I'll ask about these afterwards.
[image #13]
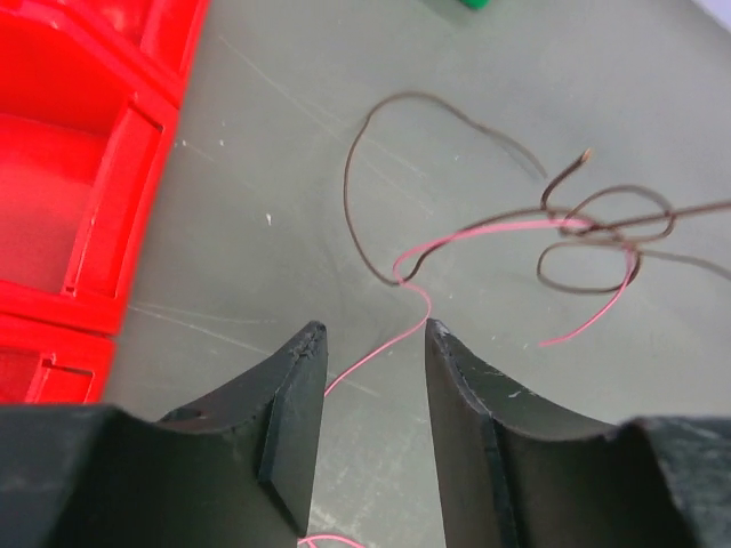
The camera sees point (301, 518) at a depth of 10.1 centimeters.
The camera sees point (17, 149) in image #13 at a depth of 22.8 centimeters.
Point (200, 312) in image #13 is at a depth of 23.8 centimeters.
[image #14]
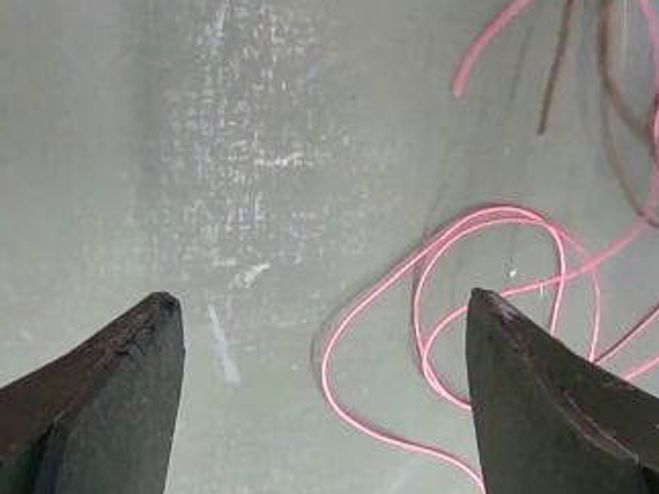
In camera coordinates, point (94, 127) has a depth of 19.9 centimeters.
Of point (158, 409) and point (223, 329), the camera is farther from point (223, 329).
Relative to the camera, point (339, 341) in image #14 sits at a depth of 25.4 centimeters.
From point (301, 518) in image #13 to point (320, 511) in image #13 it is 14.6 centimeters.
